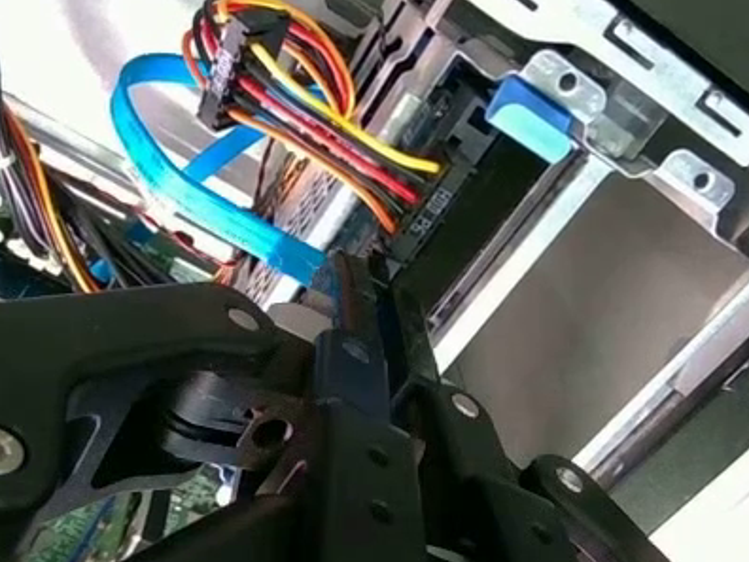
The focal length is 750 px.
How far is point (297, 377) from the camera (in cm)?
11.9
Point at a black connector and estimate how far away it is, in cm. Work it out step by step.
Pixel: (250, 27)
Edges: (214, 130), (265, 10)
Apparent size = √((265 − 214)² + (130 − 10)²) = 130 px
True size ≈ 2.5 cm
Depth = focal length × true size ÷ apparent size = 750 × 2.5 ÷ 130 = 14.4 cm
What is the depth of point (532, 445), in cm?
23.6
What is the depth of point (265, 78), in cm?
14.5
